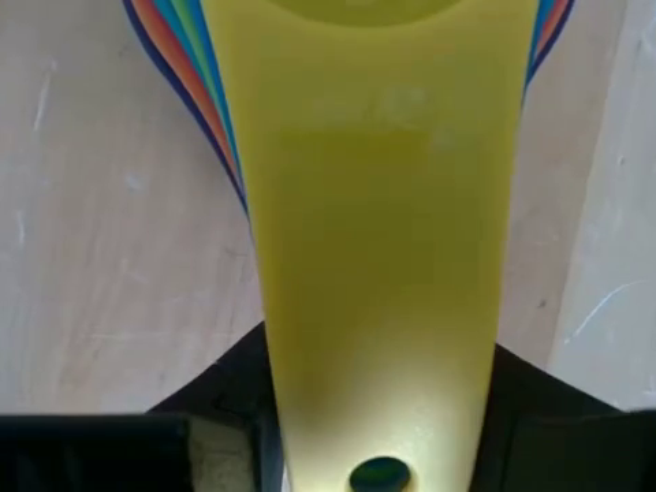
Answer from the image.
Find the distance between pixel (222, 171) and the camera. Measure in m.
The camera is 0.128 metres from pixel (222, 171).

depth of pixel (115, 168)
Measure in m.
Looks like 0.127 metres.

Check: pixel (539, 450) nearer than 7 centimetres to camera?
yes

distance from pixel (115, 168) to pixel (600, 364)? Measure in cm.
15.2 centimetres or so.

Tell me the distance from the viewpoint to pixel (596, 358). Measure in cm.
I'd estimate 13.1 centimetres.

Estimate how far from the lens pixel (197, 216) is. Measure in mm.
Pixel (197, 216) sits about 127 millimetres away.

